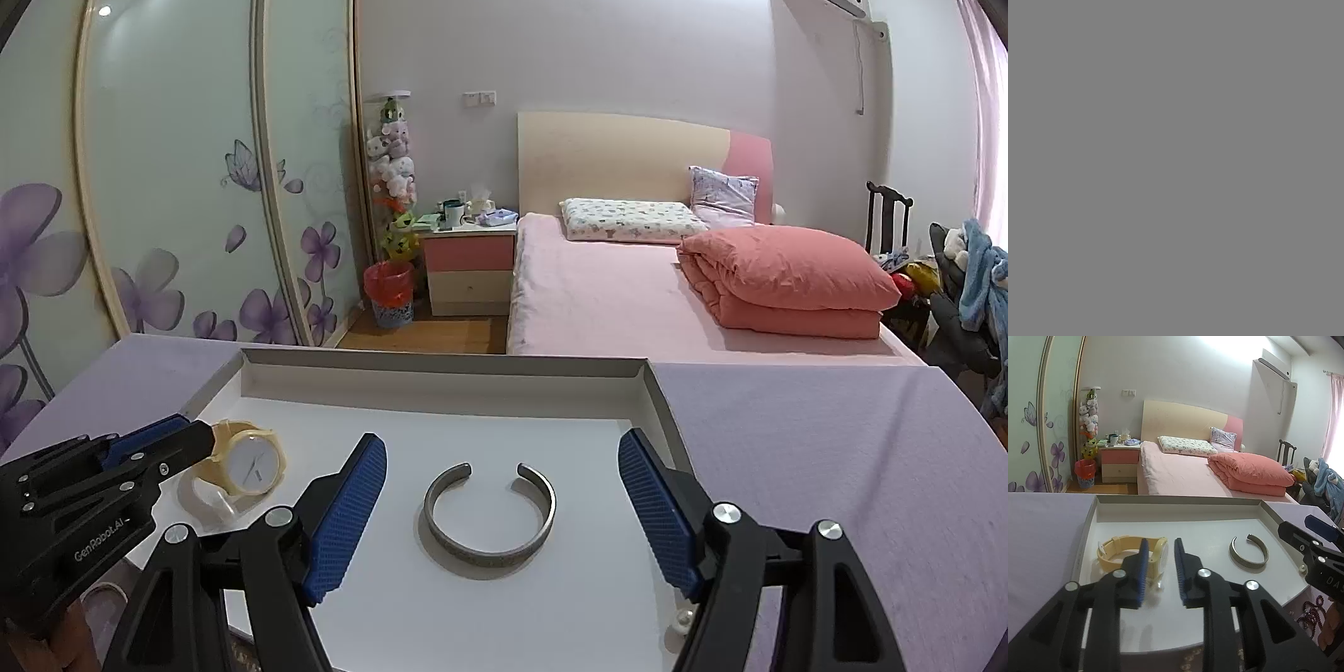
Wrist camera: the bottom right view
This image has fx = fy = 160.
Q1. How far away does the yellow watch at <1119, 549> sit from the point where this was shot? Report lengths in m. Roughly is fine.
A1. Close to 0.16 metres.

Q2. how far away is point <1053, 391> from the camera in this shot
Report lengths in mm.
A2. Roughly 821 millimetres.

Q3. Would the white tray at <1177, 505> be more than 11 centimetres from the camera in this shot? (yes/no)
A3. Yes

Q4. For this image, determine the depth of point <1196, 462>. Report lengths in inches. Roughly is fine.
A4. Its depth is about 60 inches.

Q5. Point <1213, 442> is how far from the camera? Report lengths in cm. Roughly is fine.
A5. That's 199 centimetres.

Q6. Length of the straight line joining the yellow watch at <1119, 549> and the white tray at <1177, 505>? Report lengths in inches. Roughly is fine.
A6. It comes to 5 inches.

